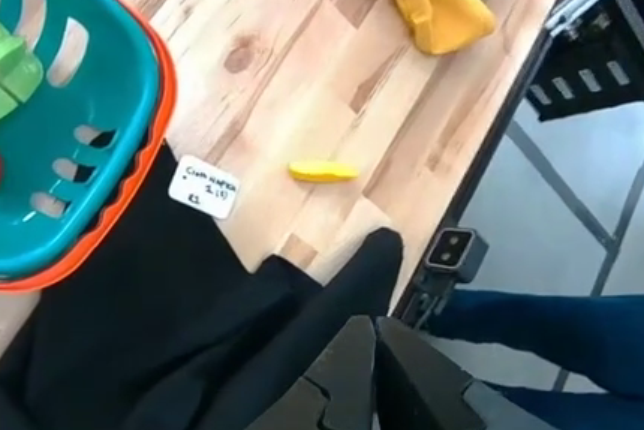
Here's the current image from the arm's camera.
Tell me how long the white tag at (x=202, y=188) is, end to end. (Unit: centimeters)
about 4.9 cm
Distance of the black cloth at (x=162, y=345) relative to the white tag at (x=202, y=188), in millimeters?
about 122 mm
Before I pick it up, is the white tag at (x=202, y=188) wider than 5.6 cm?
nope
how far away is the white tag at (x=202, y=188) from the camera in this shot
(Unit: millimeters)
about 376 mm
